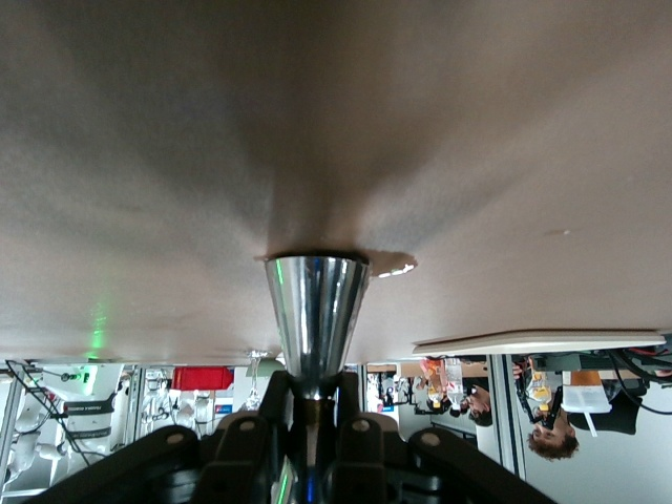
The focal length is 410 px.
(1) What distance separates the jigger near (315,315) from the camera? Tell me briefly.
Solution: Depth: 136 millimetres.
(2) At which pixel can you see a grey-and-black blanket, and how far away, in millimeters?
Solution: I don't see any grey-and-black blanket in this image.
